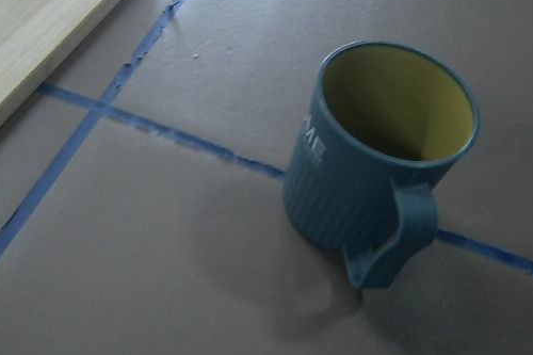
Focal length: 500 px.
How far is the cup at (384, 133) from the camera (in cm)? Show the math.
True span ≈ 12.0 cm
Edge pixels: (335, 250), (419, 51)
Apparent span = √((419 - 335)² + (250 - 51)²) = 216 px
Depth = focal length × true span / apparent span = 500 × 12.0 / 216 = 27.8 cm
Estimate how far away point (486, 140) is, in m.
0.363
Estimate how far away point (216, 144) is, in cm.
33.7
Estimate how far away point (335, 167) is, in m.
0.243
